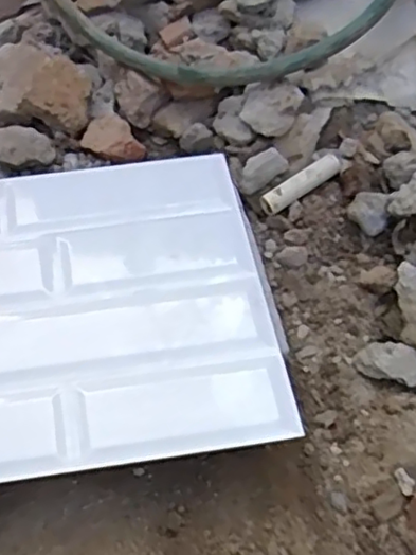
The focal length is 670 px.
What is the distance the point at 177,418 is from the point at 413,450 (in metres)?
0.202

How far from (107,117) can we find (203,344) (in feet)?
0.974

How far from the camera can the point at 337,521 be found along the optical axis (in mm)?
587

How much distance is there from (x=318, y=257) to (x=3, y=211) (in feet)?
1.042

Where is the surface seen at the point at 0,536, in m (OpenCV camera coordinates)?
(-0.178, 0.221, 0.570)

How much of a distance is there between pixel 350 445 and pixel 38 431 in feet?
0.904

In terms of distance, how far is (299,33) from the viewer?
2.399 feet

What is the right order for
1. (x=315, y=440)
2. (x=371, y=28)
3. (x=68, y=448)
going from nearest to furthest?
(x=68, y=448) → (x=315, y=440) → (x=371, y=28)

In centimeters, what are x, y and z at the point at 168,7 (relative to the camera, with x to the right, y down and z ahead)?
(-4.6, -31.5, 76.6)

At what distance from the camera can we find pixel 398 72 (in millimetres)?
729

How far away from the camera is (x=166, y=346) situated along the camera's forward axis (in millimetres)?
584

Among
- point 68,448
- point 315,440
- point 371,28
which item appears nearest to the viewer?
point 68,448

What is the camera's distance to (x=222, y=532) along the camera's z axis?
1.946 ft

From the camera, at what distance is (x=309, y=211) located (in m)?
0.695

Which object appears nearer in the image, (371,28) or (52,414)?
(52,414)

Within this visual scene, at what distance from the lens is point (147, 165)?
682 millimetres

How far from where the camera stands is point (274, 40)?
734 millimetres

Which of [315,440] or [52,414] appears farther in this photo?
[315,440]

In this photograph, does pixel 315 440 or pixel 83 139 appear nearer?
pixel 315 440

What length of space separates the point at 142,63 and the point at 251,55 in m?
0.119

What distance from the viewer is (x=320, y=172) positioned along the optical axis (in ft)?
2.282

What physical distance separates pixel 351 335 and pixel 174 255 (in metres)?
0.189

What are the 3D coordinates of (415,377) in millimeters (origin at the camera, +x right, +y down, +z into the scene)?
(186, 89, 637)
